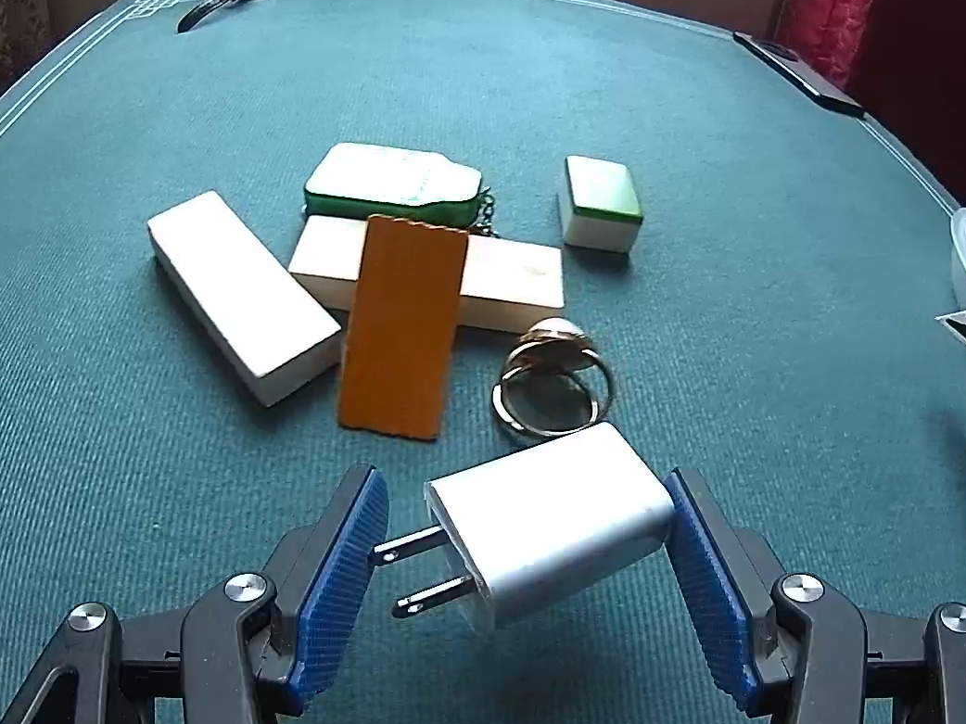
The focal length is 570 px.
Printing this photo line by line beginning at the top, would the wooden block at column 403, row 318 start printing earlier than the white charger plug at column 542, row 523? Yes.
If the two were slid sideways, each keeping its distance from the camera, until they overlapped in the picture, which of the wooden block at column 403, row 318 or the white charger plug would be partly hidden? The wooden block.
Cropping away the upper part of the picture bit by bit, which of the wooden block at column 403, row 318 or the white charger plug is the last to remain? The white charger plug.
